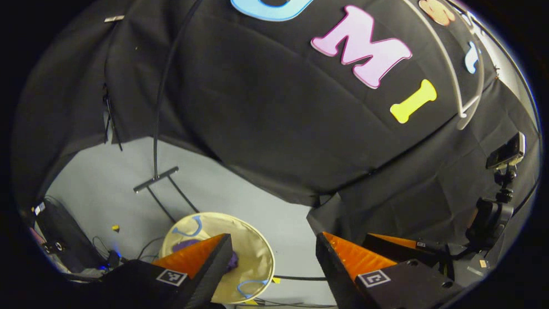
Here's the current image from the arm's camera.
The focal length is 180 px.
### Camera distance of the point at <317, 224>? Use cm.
87.4

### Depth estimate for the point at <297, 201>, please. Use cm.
97.3

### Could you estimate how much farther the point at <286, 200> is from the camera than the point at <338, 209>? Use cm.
16.1

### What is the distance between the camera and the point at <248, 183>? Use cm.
97.0

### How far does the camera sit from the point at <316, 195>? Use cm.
95.0

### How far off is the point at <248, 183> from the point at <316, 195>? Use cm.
38.3

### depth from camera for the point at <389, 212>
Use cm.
65.5

